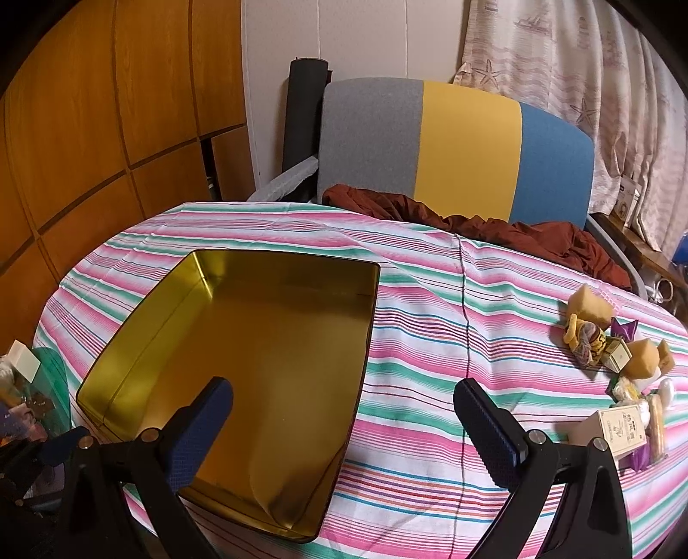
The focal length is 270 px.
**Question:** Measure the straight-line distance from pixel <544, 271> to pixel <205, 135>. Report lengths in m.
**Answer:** 1.206 meters

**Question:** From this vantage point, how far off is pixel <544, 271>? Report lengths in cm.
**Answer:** 36.3 centimeters

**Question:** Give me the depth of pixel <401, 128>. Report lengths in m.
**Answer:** 0.746 meters

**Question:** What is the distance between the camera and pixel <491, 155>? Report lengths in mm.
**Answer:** 692 millimeters

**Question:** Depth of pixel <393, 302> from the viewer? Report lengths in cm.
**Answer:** 30.5 centimeters

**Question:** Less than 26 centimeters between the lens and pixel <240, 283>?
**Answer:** no

